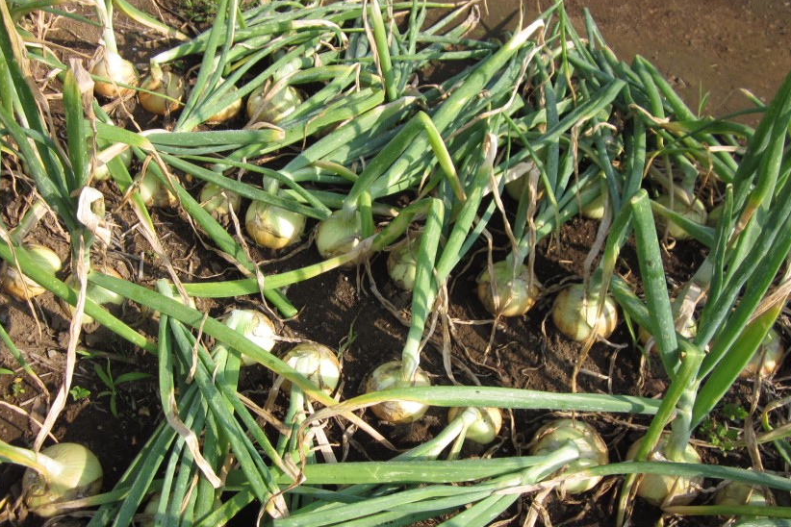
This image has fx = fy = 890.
In the real world, the longest dimension of the onion seen at 62,478 is about 3 inches.
Relative to the camera, the onion seen at 62,478 sits at a depth of 36 inches.
